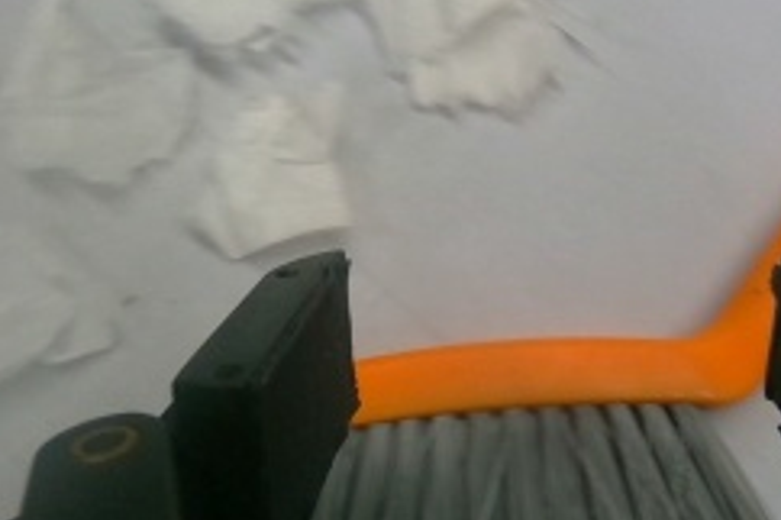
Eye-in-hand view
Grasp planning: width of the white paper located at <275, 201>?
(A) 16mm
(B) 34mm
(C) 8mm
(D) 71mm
B
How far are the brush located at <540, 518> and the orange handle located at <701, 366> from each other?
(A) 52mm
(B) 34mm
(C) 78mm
A
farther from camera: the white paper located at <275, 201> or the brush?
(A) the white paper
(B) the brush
A
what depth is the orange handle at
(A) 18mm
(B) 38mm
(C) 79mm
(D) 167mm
D
